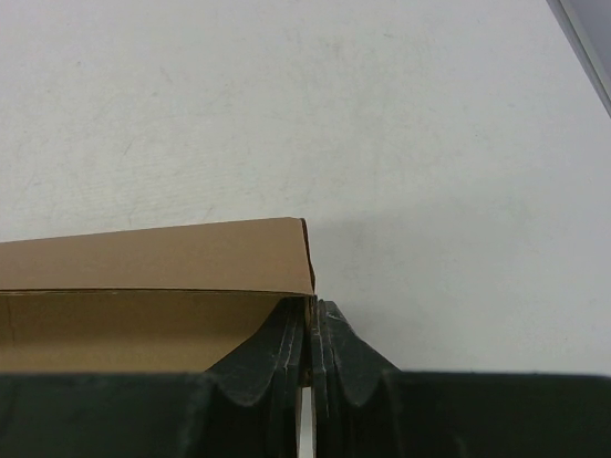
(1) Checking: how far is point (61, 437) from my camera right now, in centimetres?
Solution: around 3.0 cm
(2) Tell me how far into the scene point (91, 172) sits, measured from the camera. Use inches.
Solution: around 14.7 in
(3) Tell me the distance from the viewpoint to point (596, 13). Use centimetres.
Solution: around 46.6 cm
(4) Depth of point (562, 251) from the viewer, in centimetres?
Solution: around 35.1 cm
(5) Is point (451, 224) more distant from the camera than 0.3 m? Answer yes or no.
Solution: yes
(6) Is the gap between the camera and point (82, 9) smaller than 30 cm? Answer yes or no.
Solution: no
